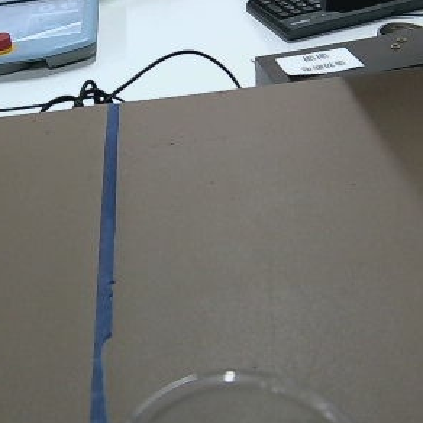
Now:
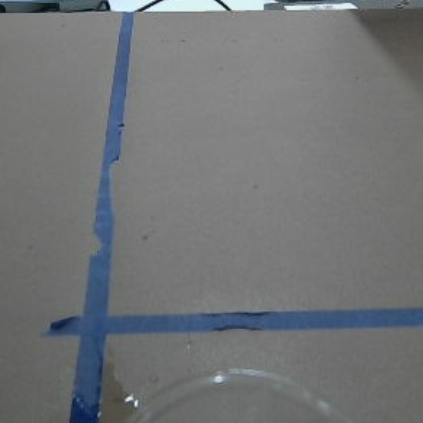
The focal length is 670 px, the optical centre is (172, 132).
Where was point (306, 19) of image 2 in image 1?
[297, 96]
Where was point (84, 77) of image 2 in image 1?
[71, 210]
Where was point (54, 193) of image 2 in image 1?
[46, 393]
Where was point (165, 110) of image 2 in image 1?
[156, 254]
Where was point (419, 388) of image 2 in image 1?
out of view
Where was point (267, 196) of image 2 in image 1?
[265, 378]
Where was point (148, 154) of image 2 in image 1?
[141, 323]
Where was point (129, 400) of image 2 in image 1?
out of view
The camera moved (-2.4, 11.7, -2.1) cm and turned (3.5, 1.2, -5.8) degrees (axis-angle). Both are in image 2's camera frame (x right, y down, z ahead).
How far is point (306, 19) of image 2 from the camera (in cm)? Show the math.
Match in image 1: (297, 96)
Lens distortion: small
Corrected for the turn = (297, 96) rotated by (-3.5, -1.2, 5.8) degrees = (283, 149)
Parallax in y = 149 - 19 = 130 px
Pixels from centre = 149 - 132 = 17 px
Depth = (focal length · move down - pixels from centre · move ahead) / parallax = (670 · 11.7 - 17 · (-2.1)) / 130 = (7839 - (-35.7)) / 130 = 7874.7 / 130 = 60.6 cm
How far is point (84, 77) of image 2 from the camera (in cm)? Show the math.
Match in image 1: (71, 210)
Lens distortion: small
Corrected for the turn = (71, 210) rotated by (-3.5, -1.2, 5.8) degrees = (46, 241)
Parallax in y = 241 - 77 = 164 px
Pixels from centre = 241 - 132 = 109 px
Depth = (focal length · move down - pixels from centre · move ahead) / parallax = (670 · 11.7 - 109 · (-2.1)) / 164 = (7839 - (-228.9)) / 164 = 8067.9 / 164 = 49.2 cm
